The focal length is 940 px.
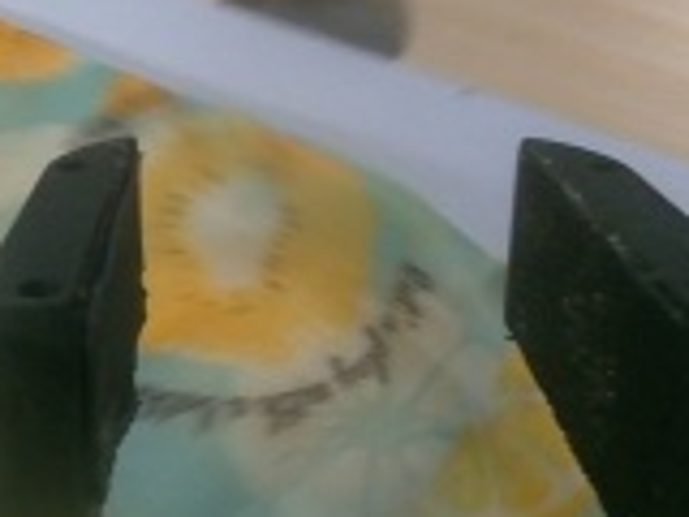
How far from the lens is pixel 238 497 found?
0.15 metres

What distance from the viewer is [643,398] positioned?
81mm

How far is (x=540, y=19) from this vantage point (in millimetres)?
229

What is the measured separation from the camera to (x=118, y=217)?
0.285ft

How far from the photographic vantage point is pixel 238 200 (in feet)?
0.58

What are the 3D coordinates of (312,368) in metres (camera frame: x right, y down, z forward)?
(-0.006, 0.018, 0.163)

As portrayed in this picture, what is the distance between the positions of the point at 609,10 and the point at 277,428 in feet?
0.45

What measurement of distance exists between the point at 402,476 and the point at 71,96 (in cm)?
10.0

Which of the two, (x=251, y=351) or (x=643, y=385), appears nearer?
(x=643, y=385)

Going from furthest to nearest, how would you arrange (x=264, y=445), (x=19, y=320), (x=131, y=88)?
(x=131, y=88)
(x=264, y=445)
(x=19, y=320)

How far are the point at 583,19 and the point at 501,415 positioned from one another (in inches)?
4.46

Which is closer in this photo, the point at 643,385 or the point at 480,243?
the point at 643,385

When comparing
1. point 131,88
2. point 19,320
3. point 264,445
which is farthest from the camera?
point 131,88

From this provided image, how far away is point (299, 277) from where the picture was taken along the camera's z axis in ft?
0.55

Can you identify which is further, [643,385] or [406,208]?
[406,208]

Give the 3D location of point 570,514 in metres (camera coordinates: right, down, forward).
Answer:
(0.034, 0.039, 0.152)

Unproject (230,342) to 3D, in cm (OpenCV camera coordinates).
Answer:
(-2.0, 1.4, 16.4)

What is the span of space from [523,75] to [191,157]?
0.09 m

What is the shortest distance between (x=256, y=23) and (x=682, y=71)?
3.92 inches

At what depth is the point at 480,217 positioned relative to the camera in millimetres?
179

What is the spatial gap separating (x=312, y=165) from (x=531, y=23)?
8.0 cm

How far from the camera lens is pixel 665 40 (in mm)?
226

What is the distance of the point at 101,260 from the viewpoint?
7.9 cm
